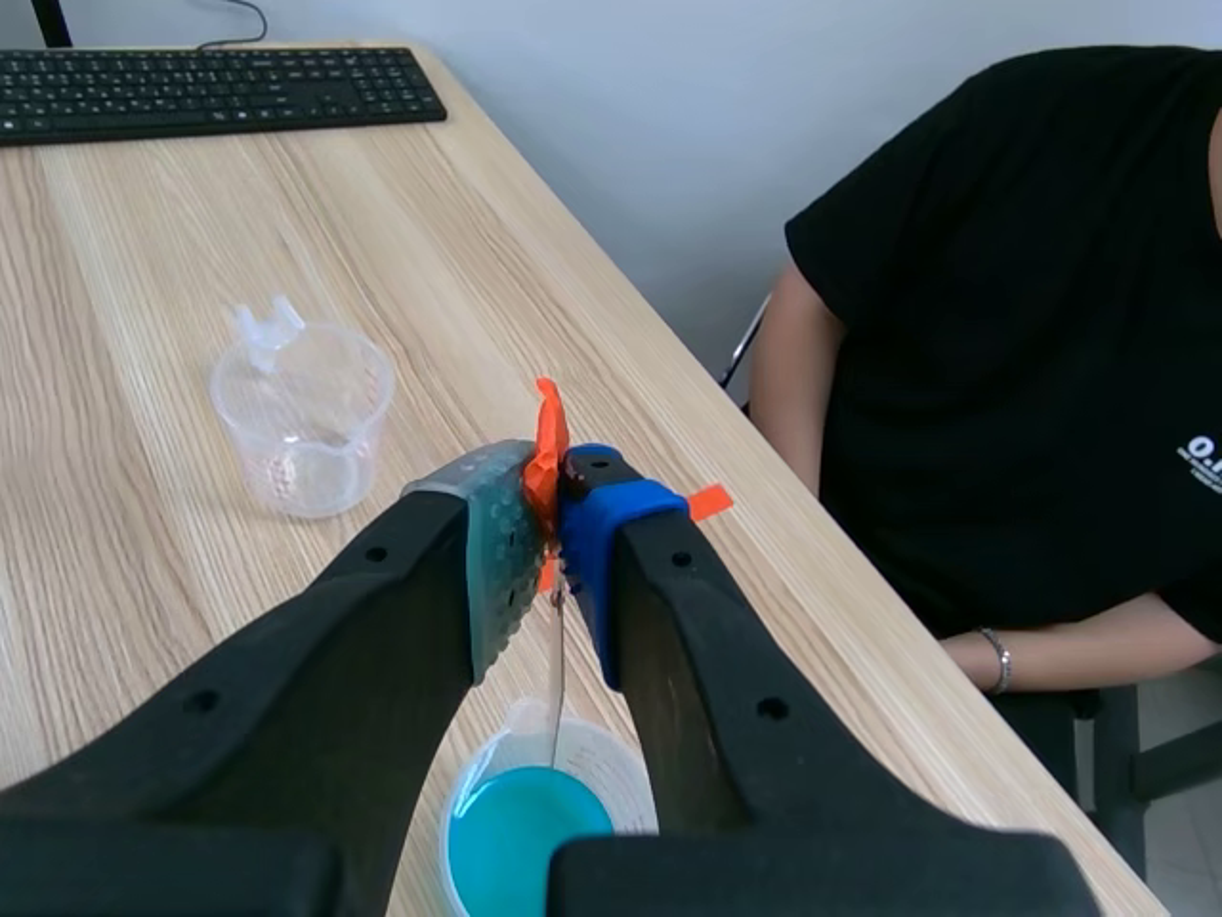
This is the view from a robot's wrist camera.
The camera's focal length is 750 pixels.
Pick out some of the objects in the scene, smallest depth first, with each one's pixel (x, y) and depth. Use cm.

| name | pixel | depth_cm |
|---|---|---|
| clear plastic cup | [587, 751] | 34.0 |
| cup with blue liquid | [505, 816] | 36.1 |
| clear plastic cup | [302, 405] | 48.7 |
| black keyboard | [69, 96] | 61.5 |
| black chair | [1127, 778] | 118.9 |

